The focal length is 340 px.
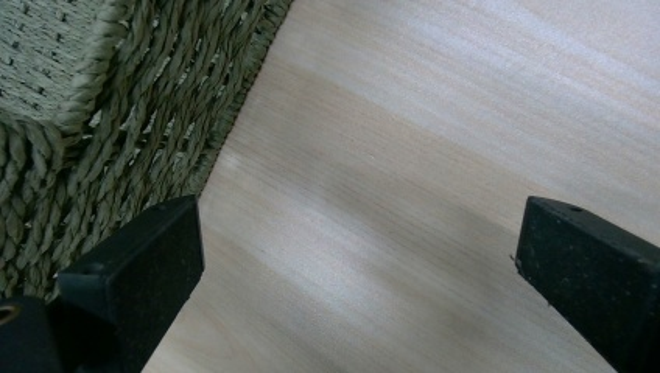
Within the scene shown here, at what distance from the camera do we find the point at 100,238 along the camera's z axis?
0.10 m

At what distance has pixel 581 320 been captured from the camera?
71mm

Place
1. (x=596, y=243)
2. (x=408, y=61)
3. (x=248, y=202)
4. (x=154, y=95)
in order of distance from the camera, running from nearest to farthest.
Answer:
(x=596, y=243), (x=154, y=95), (x=408, y=61), (x=248, y=202)

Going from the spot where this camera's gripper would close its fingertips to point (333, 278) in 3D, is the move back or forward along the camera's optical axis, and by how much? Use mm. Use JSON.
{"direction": "forward", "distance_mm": 20}

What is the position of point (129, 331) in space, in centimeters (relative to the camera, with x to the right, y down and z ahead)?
(-3.7, 2.7, 6.1)

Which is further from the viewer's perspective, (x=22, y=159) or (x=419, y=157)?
(x=419, y=157)

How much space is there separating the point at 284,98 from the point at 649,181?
0.403 ft

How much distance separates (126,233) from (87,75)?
0.119 ft

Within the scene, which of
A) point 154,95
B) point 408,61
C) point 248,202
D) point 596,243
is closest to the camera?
point 596,243

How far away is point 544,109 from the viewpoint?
10.8cm

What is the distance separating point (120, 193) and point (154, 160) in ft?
0.05

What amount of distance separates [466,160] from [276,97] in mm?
74

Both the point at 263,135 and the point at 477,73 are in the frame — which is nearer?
the point at 477,73

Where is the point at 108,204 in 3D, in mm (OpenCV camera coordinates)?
(-66, 5, 100)

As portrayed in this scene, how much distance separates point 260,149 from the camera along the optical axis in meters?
0.14

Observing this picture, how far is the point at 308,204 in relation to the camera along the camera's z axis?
0.13 metres

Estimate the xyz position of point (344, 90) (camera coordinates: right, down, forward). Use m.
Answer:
(0.006, -0.035, 0.125)

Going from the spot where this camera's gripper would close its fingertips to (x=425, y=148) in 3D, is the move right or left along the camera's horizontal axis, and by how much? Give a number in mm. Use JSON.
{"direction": "right", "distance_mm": 25}

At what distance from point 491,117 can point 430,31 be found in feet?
0.12

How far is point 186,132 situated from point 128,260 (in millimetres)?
64

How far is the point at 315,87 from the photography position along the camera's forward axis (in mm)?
128

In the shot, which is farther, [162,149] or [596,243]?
[162,149]

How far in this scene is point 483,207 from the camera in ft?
0.38

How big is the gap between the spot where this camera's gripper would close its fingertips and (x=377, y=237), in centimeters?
2.1

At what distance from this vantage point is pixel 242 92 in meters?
0.13

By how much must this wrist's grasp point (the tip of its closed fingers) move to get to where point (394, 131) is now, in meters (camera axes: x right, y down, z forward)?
(0.015, -0.026, 0.009)

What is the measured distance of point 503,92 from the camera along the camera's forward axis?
0.11 metres
